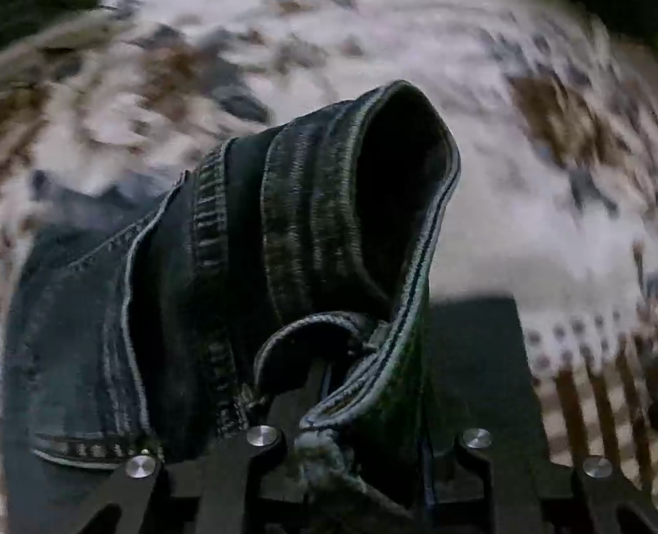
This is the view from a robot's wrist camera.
### depth of the point at (x=76, y=73)
(Unit: millimetres) Just the number.
420

### Which one is farther, camera-wise: the point at (x=541, y=209) or the point at (x=227, y=49)?
point at (x=227, y=49)

### Can you see the patterned bedspread? Answer yes or no.
Yes

